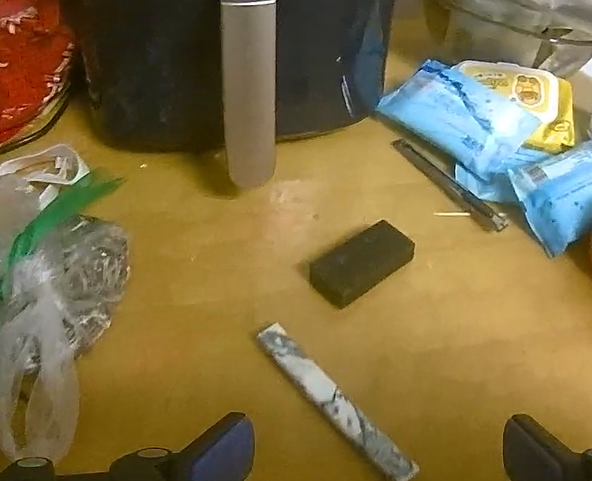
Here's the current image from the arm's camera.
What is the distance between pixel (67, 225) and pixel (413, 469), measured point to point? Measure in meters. 0.265
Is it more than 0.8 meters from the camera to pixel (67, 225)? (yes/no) No.
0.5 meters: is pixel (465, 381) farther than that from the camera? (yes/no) No.
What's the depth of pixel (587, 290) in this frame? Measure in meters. 0.358
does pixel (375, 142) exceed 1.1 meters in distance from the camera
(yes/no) No.
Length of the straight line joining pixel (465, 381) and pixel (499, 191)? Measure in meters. 0.169
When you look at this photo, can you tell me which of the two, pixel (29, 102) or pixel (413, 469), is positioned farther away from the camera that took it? pixel (29, 102)
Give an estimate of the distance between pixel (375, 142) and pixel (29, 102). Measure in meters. 0.314
